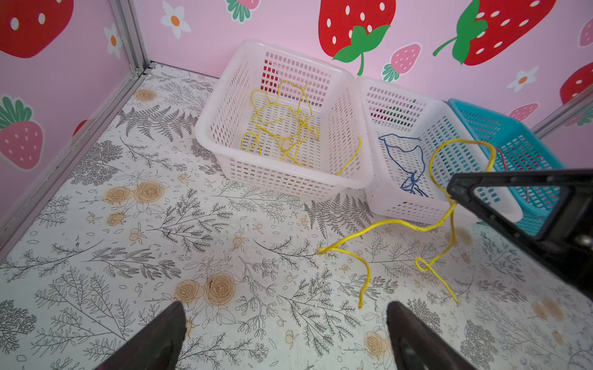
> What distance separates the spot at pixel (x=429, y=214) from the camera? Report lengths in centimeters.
37.2 cm
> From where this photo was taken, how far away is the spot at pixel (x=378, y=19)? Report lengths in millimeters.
474 mm
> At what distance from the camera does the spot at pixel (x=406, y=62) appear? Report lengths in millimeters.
538 mm
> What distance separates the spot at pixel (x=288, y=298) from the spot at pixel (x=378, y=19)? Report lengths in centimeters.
58.0 cm
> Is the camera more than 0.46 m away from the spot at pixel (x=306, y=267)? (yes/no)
no
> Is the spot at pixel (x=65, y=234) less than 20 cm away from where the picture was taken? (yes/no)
no
